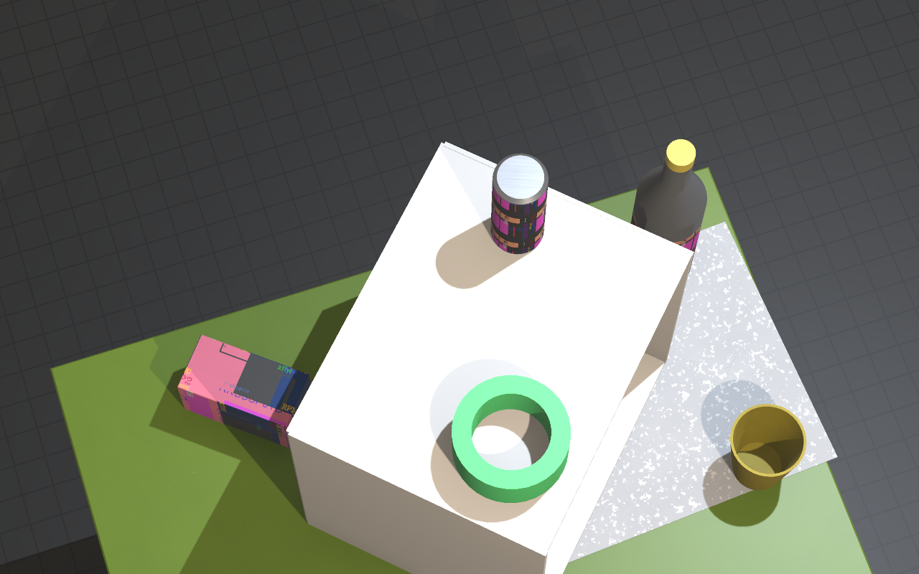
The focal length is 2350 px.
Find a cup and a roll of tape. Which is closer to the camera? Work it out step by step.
Cup: pixel (766, 445), depth ~ 260.1 cm
Roll of tape: pixel (525, 401), depth ~ 224.8 cm
Depths: 224.8 < 260.1
Closer: roll of tape
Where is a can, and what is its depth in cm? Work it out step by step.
Location: (518, 203)
Edges: (491, 201), (546, 205)
Apparent size = sqrt((546 - 491)**2 + (205 - 201)**2) = 55 px
Real size ~ 5.2 cm
Depth = focal length * real size / apparent size = 2350 * 5.2 / 55 = 222.2 cm
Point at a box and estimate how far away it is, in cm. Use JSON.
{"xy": [243, 389], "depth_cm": 254.7}
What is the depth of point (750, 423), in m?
2.553
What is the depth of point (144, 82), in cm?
344.1
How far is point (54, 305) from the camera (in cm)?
331.6
